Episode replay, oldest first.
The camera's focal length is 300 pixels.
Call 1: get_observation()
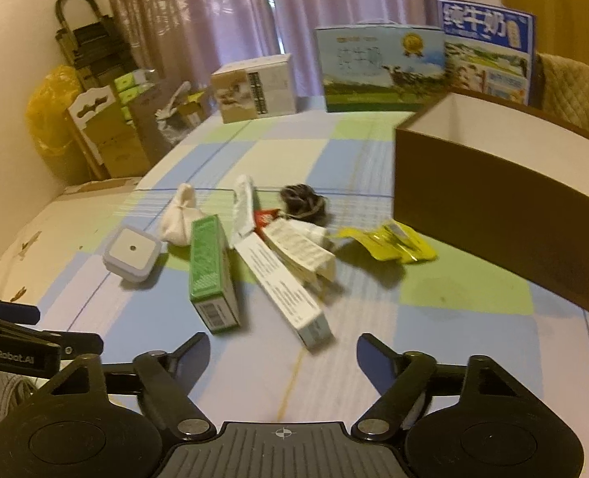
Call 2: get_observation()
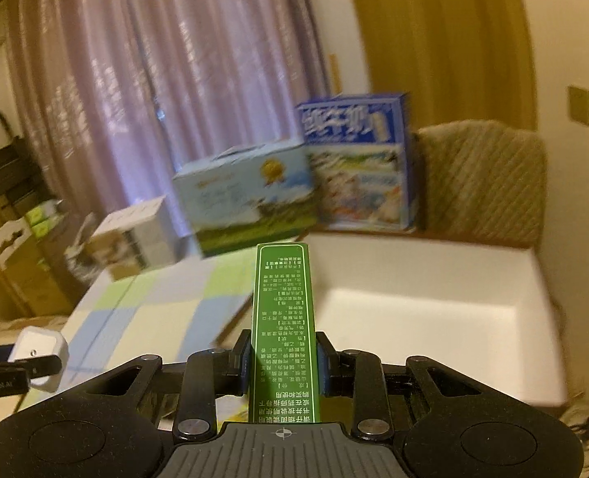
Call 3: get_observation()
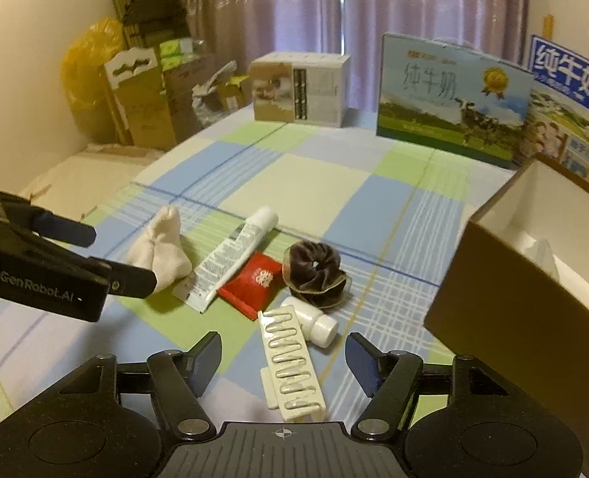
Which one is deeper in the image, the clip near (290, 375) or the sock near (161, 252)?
sock

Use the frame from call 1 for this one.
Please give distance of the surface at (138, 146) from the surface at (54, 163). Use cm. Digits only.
67.4

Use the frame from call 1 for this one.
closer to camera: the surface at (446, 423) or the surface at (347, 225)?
surface at (446, 423)

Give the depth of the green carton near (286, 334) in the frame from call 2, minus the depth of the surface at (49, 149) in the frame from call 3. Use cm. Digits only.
-106.2

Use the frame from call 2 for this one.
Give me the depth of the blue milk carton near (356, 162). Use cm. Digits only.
61.3

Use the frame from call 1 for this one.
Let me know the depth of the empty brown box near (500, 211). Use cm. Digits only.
24.8

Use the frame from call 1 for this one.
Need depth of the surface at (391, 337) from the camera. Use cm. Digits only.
24.8

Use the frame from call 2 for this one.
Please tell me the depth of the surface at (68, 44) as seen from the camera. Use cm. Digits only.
111.1

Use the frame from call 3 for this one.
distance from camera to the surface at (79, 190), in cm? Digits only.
103.1

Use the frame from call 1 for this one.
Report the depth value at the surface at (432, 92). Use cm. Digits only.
58.0

